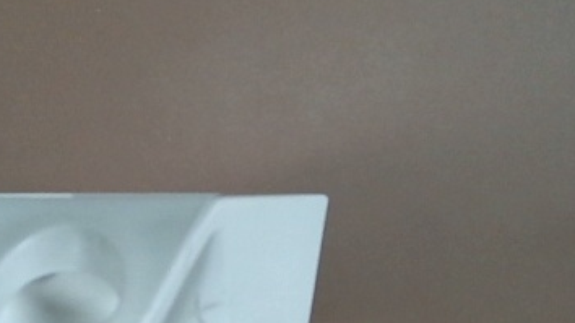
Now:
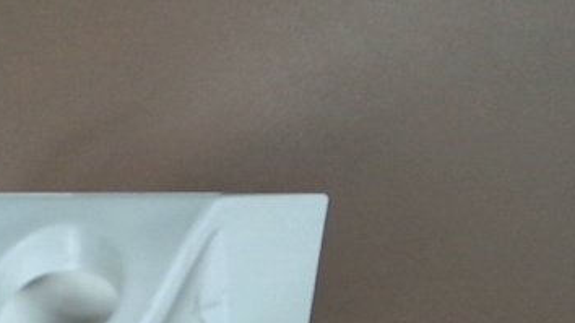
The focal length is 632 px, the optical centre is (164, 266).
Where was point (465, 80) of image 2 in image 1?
[266, 141]
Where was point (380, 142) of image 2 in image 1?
[183, 181]
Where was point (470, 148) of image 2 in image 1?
hidden
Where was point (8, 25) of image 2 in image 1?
out of view
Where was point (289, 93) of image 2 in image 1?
[107, 126]
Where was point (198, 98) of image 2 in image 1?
[24, 117]
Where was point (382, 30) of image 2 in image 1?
[198, 86]
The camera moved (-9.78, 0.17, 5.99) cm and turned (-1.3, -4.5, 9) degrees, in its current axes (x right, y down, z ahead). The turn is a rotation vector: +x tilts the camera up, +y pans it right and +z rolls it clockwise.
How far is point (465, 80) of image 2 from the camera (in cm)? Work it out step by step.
In image 1: (266, 141)
Lens distortion: small
With the camera's turn undone = (266, 141) rotated by (1.3, 4.5, -9) degrees = (296, 105)
Disparity in x = 296 − 465 = -169 px
Pixels from centre = 296 − 164 = 132 px
Depth = (focal length × move right − pixels from centre × move ahead) / disparity = (632 × (-9.78) − 132 × 5.99) / (-169) = (-6180.96 − 790.68) / (-169) = -6971.64 / (-169) = 41.3 cm
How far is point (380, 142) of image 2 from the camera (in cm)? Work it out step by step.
In image 1: (183, 181)
Lens distortion: small
With the camera's turn undone = (183, 181) rotated by (1.3, 4.5, -9) degrees = (218, 160)
Disparity in x = 218 − 380 = -162 px
Pixels from centre = 218 − 164 = 54 px
Depth = (focal length × move right − pixels from centre × move ahead) / disparity = (632 × (-9.78) − 54 × 5.99) / (-162) = (-6180.96 − 323.46) / (-162) = -6504.42 / (-162) = 40.2 cm
